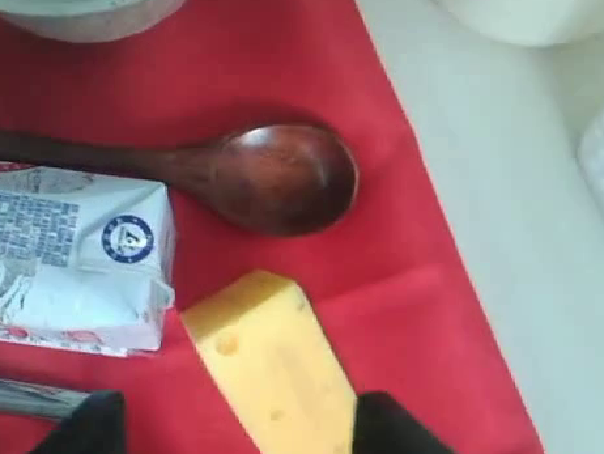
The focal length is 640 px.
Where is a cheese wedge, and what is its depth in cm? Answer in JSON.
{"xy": [272, 376], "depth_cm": 18.6}
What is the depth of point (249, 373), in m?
0.18
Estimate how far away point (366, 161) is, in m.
0.23
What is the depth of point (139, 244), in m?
0.18
